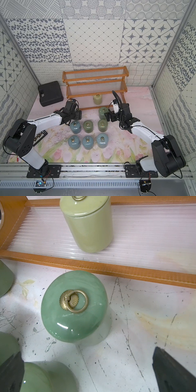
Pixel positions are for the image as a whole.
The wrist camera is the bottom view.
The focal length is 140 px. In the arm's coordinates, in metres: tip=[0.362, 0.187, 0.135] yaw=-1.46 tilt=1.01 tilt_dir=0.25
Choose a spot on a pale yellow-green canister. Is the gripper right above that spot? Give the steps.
Pale yellow-green canister: pixel (88, 221)
Spot straight below the gripper: (105, 362)
Gap right in the image ≈ -0.005 m
Gap up in the image ≈ 0.168 m
Image right, in the arm's axes = (cos(yaw), sin(yaw)) = (cos(-1.46), sin(-1.46)) = (0.111, -0.994)
Image up, in the arm's axes = (-sin(yaw), cos(yaw)) = (0.994, 0.111)
Move = gap right × image right + gap up × image up = -0.005 × (0.111, -0.994) + 0.168 × (0.994, 0.111) = (0.166, 0.024) m
Goal = tip + move = (0.362, 0.187) + (0.166, 0.024) = (0.528, 0.211) m
Length of the move = √(0.166² + 0.024²) = 0.168 m
Lined up (within 0.02 m)? 0.168 ≥ 0.02, so no
